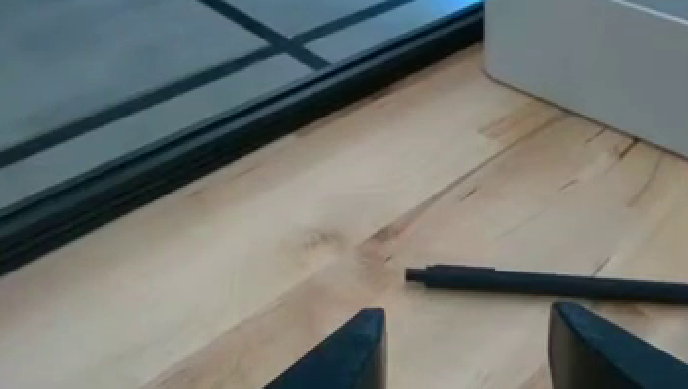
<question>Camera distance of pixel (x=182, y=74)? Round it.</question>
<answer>203 cm</answer>
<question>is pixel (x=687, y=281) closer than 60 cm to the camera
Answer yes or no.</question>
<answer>Yes</answer>
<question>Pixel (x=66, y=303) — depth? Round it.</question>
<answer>29 cm</answer>
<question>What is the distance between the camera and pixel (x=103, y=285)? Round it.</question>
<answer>29 cm</answer>
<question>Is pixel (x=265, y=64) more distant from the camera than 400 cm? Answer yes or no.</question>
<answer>No</answer>
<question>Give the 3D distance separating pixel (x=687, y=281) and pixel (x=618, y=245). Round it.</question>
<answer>4 cm</answer>
